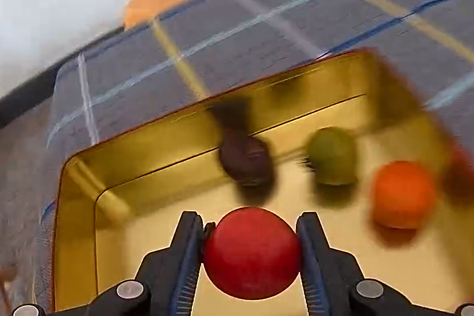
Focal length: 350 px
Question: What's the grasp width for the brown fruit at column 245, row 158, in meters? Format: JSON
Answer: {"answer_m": 0.037}

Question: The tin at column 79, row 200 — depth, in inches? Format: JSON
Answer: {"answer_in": 8.9}

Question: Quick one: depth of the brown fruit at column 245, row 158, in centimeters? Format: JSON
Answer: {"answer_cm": 22.1}

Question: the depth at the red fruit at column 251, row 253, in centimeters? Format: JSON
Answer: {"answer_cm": 10.0}

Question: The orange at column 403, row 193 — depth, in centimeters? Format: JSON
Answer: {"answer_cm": 17.2}

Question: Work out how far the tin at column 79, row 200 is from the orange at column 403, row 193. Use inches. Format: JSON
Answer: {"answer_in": 8.3}

